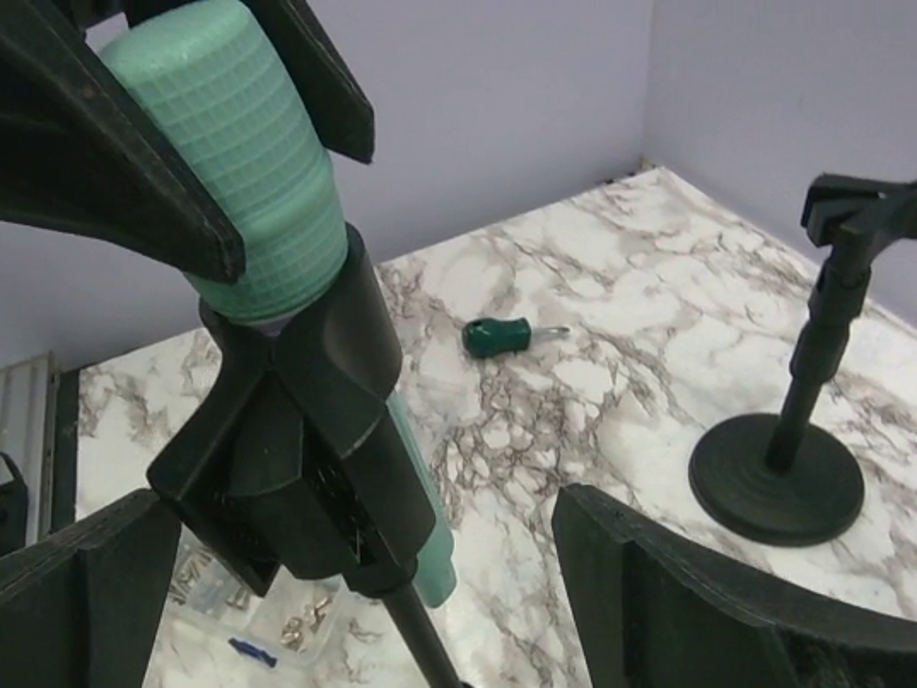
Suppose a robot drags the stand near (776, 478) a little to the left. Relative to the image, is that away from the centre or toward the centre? toward the centre
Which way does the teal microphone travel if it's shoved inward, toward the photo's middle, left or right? right
